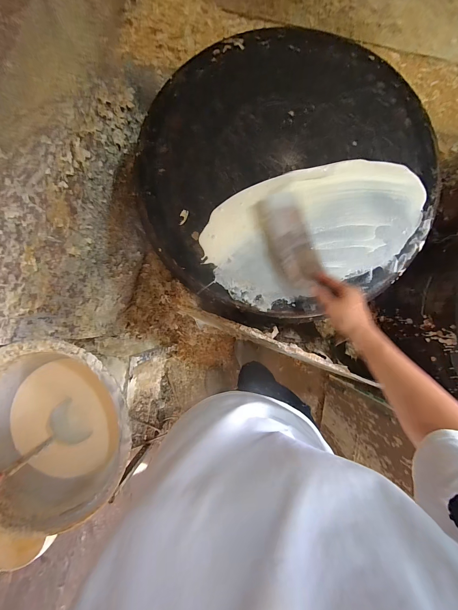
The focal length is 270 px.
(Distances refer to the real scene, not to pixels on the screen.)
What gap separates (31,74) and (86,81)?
0.166 m

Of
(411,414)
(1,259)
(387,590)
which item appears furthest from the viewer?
(1,259)

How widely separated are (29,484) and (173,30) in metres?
1.164

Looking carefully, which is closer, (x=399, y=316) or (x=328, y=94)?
(x=328, y=94)

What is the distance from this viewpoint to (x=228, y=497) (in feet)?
0.711

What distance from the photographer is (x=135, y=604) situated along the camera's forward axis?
0.514 feet

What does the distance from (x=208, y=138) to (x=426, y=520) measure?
25.24 inches

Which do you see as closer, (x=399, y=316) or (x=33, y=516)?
(x=33, y=516)

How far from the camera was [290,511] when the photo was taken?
194 millimetres

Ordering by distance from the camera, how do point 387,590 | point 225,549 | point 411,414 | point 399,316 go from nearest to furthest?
point 387,590 → point 225,549 → point 411,414 → point 399,316

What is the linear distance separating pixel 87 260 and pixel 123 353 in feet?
1.010

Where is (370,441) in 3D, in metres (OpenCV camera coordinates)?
(0.439, 0.423, 0.828)

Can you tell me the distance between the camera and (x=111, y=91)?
2.303 feet

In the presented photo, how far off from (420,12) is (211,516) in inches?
39.27

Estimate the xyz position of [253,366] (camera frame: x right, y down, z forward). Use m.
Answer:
(0.109, 0.266, 1.158)

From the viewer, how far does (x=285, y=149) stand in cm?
54.4

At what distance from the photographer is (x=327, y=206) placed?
1.775 ft

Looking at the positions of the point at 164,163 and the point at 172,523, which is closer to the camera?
the point at 172,523

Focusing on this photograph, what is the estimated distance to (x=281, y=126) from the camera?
545 mm

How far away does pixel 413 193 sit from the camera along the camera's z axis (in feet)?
1.778

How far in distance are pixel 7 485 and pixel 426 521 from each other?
862 millimetres

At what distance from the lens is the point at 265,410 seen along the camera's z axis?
1.344ft

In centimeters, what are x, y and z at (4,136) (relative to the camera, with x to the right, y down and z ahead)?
(-39.9, -30.0, 47.3)
